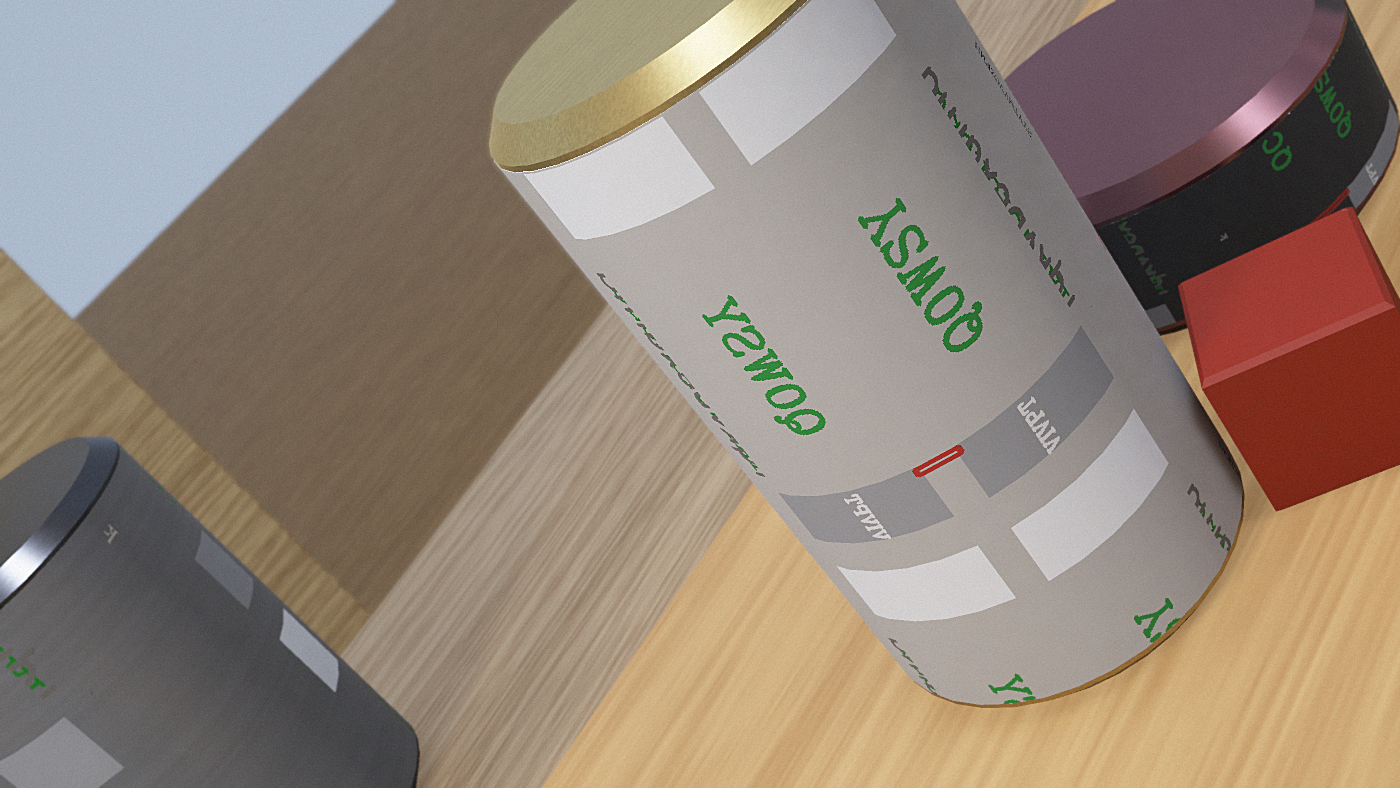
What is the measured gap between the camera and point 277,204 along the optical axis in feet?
13.493

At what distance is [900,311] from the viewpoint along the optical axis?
0.212 metres

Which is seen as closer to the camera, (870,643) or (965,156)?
(965,156)

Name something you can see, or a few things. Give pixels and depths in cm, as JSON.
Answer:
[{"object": "can", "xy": [885, 322], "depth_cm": 21.2}]

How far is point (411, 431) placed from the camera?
7.695ft

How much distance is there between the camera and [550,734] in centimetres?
36.4

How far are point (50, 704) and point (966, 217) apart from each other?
0.709ft

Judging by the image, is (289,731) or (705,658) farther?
(289,731)

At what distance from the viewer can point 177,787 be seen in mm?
335

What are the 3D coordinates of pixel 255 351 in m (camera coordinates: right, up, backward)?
(-0.887, 0.085, -3.183)

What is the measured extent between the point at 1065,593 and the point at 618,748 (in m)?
0.112

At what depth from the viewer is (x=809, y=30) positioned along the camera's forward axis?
19.6 cm

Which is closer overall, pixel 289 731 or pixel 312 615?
pixel 289 731

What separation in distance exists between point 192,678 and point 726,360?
0.172m

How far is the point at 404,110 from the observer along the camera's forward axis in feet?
13.273

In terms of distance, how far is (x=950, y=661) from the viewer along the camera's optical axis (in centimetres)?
24.9

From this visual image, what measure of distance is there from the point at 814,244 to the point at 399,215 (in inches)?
125.33

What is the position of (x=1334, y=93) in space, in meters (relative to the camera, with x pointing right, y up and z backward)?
(0.114, 0.054, -0.286)
